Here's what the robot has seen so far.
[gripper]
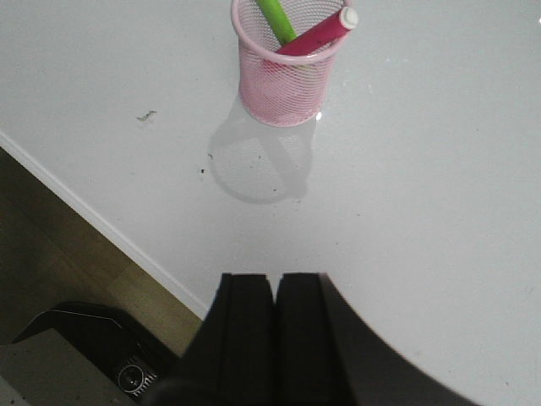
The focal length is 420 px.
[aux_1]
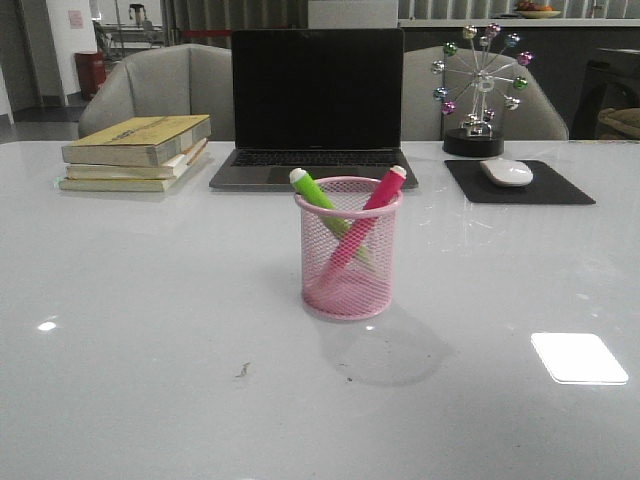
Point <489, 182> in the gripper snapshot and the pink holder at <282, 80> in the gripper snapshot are 21.3 centimeters apart.
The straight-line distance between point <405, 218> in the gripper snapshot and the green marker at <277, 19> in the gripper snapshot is 19.7 centimeters.
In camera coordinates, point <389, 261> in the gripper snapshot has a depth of 34.8 centimeters.
